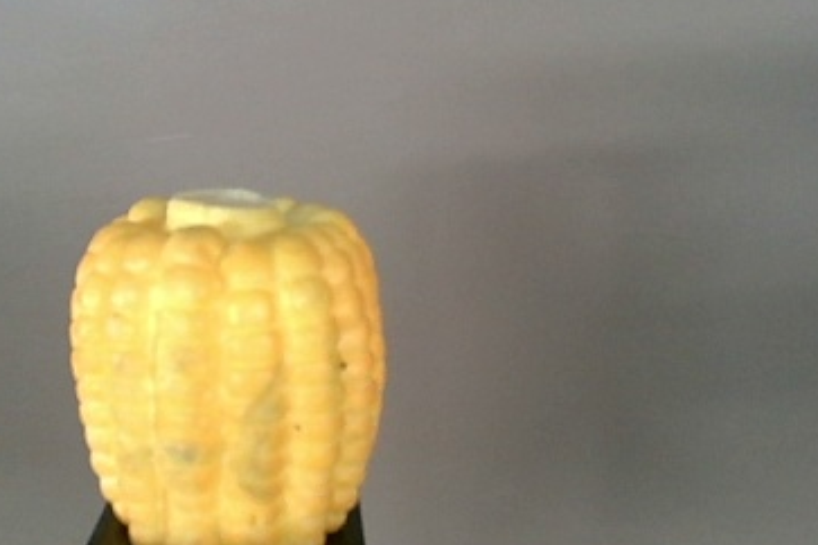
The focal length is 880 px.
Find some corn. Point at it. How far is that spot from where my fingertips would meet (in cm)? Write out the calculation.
Where the fingertips would meet: pixel (241, 530), depth ~ 16.4 cm
Corn: pixel (226, 305), depth ~ 11.9 cm
Forward = object depth - fingertip depth = 11.9 - 16.4 = -4.5 cm
Right of the fingertips ~ 0.1 cm
Down from the fingertips ~ -4.7 cm
Straight-line distance = sqrt(forward**2 + right**2 + down**2) = sqrt((-4.5)**2 + 0.1**2 + (-4.7)**2) = 6.5 cm
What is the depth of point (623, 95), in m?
0.27
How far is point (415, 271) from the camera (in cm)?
29.7
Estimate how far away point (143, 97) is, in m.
0.30
